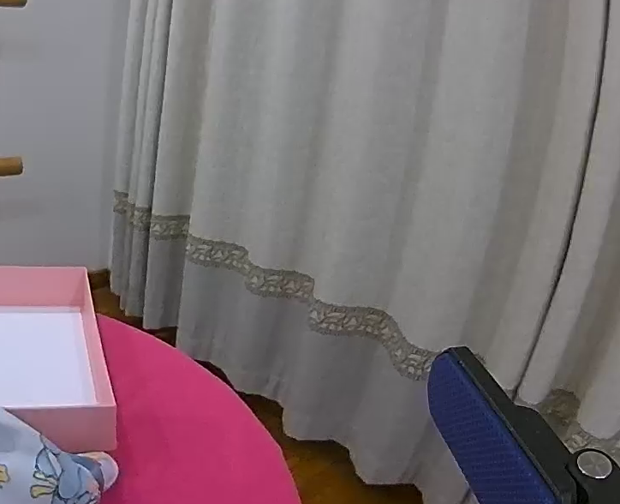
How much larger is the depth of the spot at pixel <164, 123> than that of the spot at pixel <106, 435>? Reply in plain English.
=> From the camera, the spot at pixel <164, 123> is more distant than the spot at pixel <106, 435> by 102.6cm.
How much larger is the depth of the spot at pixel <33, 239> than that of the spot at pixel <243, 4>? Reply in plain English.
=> From the camera, the spot at pixel <33, 239> is more distant than the spot at pixel <243, 4> by 49.4cm.
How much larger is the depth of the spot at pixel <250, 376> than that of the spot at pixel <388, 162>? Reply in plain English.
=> From the camera, the spot at pixel <250, 376> is more distant than the spot at pixel <388, 162> by 35.7cm.
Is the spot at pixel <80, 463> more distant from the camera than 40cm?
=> no
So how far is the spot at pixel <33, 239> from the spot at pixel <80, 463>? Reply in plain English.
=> As the crow flies, the spot at pixel <33, 239> to the spot at pixel <80, 463> is 158.3cm.
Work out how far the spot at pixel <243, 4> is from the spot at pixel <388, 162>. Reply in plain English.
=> The distance of the spot at pixel <243, 4> from the spot at pixel <388, 162> is about 50.5cm.
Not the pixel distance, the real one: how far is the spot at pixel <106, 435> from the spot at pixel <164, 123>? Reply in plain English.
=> The estimated distance from the spot at pixel <164, 123> to the spot at pixel <106, 435> is 115.9cm.
